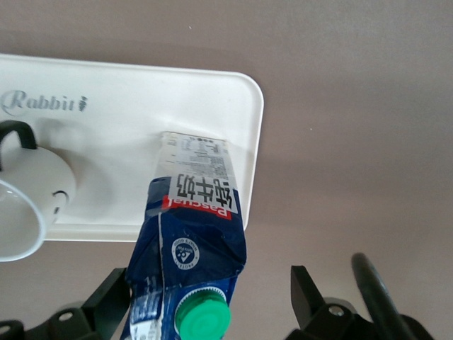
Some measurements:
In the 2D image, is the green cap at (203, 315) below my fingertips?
Yes.
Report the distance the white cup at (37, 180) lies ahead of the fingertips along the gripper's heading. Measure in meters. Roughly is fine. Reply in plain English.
Only counting the approach direction, the white cup at (37, 180) is forward of the fingertip plane by 0.10 meters.
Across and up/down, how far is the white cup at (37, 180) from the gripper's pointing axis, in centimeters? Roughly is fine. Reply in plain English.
Aligning the claw with the white cup at (37, 180) in the gripper's own frame takes 17 centimeters left and 4 centimeters up.
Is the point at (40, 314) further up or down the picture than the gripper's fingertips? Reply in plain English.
In the picture, the point at (40, 314) appears further down.
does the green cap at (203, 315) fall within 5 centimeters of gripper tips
yes
